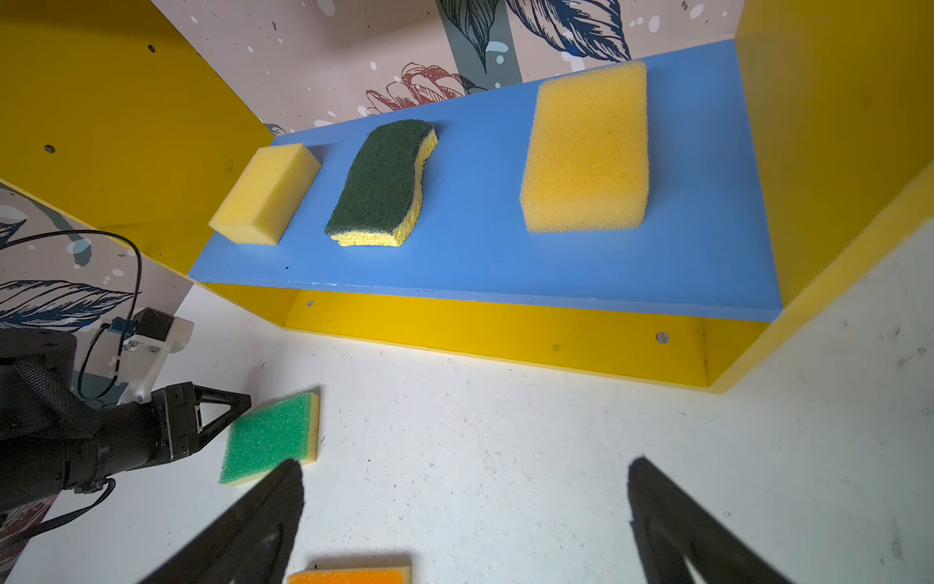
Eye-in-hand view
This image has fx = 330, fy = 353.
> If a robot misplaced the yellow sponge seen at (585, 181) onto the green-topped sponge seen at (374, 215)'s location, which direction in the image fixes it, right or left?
right
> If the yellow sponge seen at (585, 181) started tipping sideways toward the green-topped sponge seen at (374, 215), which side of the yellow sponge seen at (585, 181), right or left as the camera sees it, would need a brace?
left
